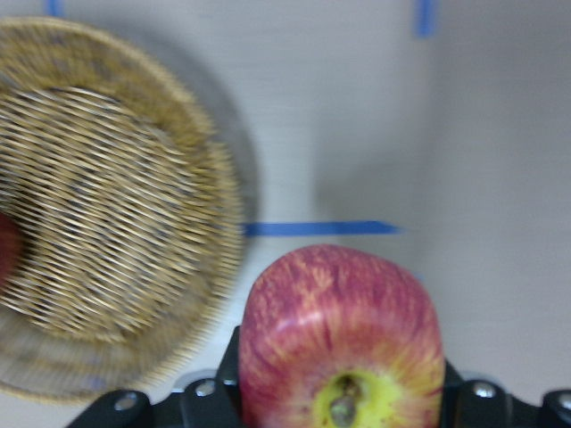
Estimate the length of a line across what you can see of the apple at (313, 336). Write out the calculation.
Physical size ≈ 5.5 cm
Edges: (240, 336), (440, 336)
Apparent size = 440 - 240 = 200 px
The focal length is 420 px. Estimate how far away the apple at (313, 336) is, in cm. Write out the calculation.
Distance = focal length * physical size / apparent size = 420 * 5.5 / 200 = 11.6 cm
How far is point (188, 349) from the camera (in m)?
0.28
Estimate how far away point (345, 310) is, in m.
0.11
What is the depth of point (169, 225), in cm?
29.5
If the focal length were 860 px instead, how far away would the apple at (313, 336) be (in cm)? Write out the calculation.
Distance = focal length * physical size / apparent size = 860 * 5.5 / 200 = 23.6 cm
